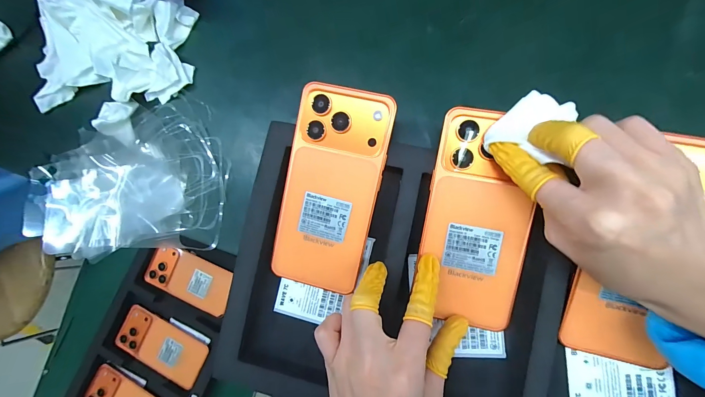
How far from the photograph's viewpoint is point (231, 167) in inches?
11.63

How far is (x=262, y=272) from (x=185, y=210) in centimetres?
10.5

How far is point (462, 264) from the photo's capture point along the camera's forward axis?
9.25 inches

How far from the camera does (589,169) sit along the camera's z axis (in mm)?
160

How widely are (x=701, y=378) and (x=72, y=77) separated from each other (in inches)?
21.72

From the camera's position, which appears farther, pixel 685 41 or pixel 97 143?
pixel 97 143

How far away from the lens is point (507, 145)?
0.667 feet

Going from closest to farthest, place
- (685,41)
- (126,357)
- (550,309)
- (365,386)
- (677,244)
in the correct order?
(677,244), (365,386), (550,309), (685,41), (126,357)

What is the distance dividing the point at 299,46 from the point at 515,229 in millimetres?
254

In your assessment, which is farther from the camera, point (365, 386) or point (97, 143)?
point (97, 143)

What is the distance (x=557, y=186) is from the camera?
17.6 centimetres

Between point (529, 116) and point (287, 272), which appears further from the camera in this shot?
point (287, 272)

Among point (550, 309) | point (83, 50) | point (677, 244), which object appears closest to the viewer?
point (677, 244)

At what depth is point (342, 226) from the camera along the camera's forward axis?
24.9cm

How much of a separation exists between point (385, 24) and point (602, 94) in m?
0.197

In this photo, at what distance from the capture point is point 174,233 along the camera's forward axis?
0.295 meters

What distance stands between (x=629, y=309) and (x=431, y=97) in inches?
8.61

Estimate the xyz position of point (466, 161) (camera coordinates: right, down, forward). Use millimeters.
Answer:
(85, -27, 225)

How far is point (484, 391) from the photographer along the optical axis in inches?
9.53

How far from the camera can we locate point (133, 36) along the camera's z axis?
0.313 meters

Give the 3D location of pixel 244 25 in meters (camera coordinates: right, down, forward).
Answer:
(-0.109, -0.175, 0.306)

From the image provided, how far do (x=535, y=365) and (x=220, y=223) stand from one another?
0.935 feet

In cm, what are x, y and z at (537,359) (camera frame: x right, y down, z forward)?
(13.4, 11.7, 21.9)
